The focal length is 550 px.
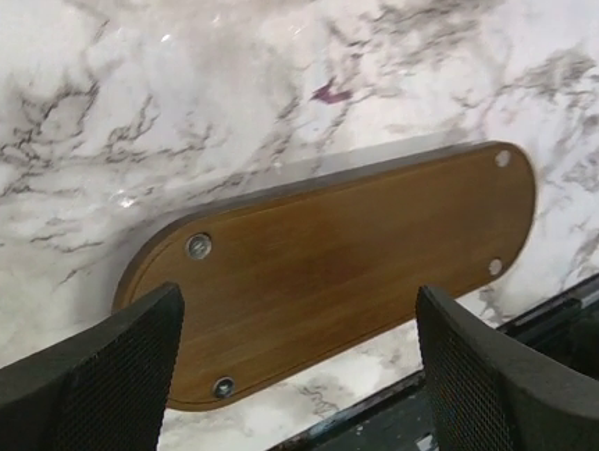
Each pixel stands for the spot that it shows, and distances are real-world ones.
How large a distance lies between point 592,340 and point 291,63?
0.204m

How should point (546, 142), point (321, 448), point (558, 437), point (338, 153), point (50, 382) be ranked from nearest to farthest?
point (558, 437) → point (50, 382) → point (338, 153) → point (321, 448) → point (546, 142)

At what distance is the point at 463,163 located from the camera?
13.46 inches

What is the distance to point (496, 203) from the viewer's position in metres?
0.371

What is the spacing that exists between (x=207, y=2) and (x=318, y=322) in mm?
172

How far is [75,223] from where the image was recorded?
24.2cm

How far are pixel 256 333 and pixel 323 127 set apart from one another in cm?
11.9

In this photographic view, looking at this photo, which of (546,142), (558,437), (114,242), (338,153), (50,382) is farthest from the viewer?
(546,142)

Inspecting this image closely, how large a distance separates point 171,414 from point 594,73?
431 millimetres

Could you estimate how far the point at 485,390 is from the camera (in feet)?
0.281

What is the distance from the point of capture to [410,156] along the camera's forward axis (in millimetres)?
348

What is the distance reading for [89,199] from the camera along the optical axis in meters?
0.244

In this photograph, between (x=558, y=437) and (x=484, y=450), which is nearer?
(x=558, y=437)

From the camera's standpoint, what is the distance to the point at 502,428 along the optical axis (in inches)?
3.04

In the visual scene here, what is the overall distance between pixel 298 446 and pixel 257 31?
0.262 meters

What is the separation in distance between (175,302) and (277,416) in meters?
0.212

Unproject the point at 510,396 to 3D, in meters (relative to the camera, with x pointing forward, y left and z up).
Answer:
(0.075, -0.030, -0.024)

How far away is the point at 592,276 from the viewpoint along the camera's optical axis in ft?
1.784

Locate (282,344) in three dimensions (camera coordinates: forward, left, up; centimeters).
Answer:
(29.0, 0.9, -6.3)

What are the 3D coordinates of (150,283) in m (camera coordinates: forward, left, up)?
(0.240, 0.065, -0.025)

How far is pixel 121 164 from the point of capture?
248mm

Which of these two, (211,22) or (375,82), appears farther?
(375,82)

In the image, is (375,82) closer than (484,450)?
No
